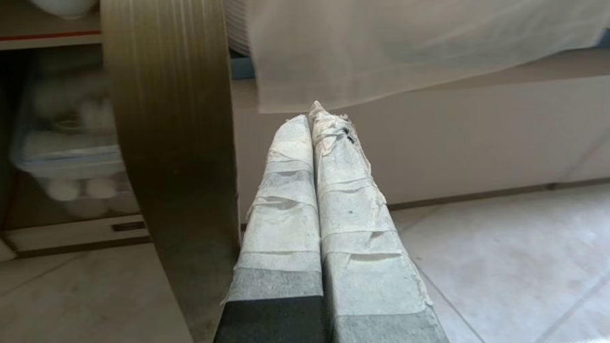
Query: what is distance of the floor tiles seen at column 518, row 256 to the camera
Use inches. Roughly is fine.
Result: 41
Query: I'd like to know which is nearer the camera: the point at column 320, row 66 or the point at column 392, row 167.
Result: point at column 320, row 66
Query: From where this photo was taken, how far away is the point at column 455, row 148? Use inches. Roughly is fine.
Result: 34
Query: Distance, the point at column 320, row 66 to the floor tiles seen at column 518, row 256? Use inches. Roughly is fine.
Result: 27
